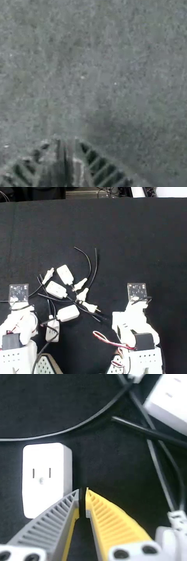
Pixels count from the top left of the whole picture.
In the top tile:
Camera distance of the spot at (10, 20)? (in centimeters) Reply in plain English.
The spot at (10, 20) is at a depth of 13.6 centimeters.
How far does the camera sit from the spot at (93, 71)? (in centimeters) Reply in plain English.
The image puts the spot at (93, 71) at a depth of 13.2 centimeters.
For this image, determine the depth of the spot at (159, 155). (in centimeters) Reply in plain English.
The spot at (159, 155) lies at roughly 13.0 centimeters from the camera.
Would the spot at (0, 161) be more than 18 centimeters from the camera in this shot?
no
Looking at this photo, what's the depth of the spot at (65, 46)? (in centimeters) Reply in plain English.
The spot at (65, 46) appears at a camera distance of 13.4 centimeters.
From the viewpoint of this shot, is the spot at (184, 65) under 6 centimeters away?
no
In this picture, how far from the camera is the spot at (71, 128)? (in centimeters) Reply in plain English.
The spot at (71, 128) lies at roughly 13.3 centimeters from the camera.
